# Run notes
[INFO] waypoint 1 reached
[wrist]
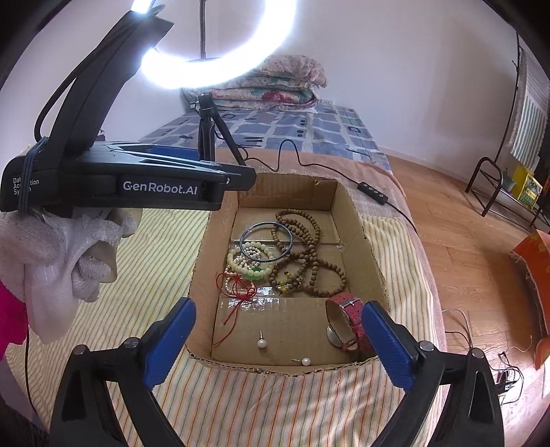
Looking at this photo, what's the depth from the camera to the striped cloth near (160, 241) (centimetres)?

30 centimetres

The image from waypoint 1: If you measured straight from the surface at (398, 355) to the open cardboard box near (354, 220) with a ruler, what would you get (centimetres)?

21 centimetres

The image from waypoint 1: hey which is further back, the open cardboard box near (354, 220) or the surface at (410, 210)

the surface at (410, 210)

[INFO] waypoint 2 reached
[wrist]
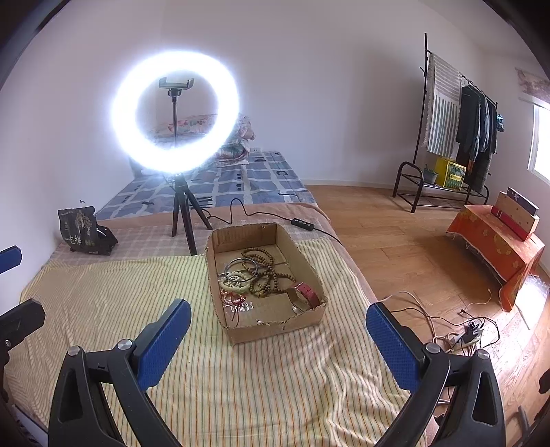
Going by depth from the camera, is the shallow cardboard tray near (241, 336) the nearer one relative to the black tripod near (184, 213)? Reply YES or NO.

YES

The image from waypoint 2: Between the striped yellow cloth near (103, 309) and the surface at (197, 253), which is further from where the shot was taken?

the surface at (197, 253)

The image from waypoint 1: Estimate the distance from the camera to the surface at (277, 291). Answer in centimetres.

24 centimetres

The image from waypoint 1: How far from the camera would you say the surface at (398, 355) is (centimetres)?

7 centimetres

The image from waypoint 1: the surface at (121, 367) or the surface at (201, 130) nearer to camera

the surface at (121, 367)

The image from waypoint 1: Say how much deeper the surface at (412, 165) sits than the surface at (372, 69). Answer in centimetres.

36 centimetres

